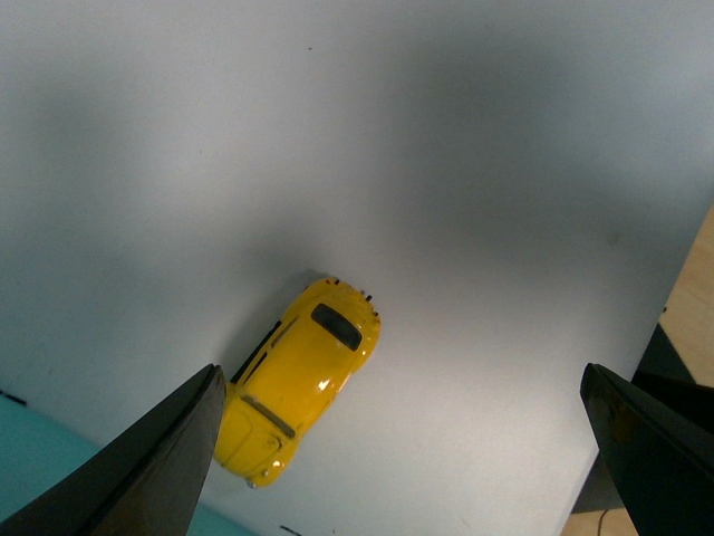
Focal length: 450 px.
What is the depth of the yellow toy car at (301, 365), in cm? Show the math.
True size ≈ 9.8 cm
Edges: (225, 467), (358, 290)
Size in the image = √((358 - 225)² + (467 - 290)²) = 221 px
Distance = focal length · true size / size in the image = 450 · 9.8 / 221 = 20.0 cm
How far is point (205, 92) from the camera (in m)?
0.229
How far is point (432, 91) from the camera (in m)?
0.237
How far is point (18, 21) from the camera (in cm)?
21.9
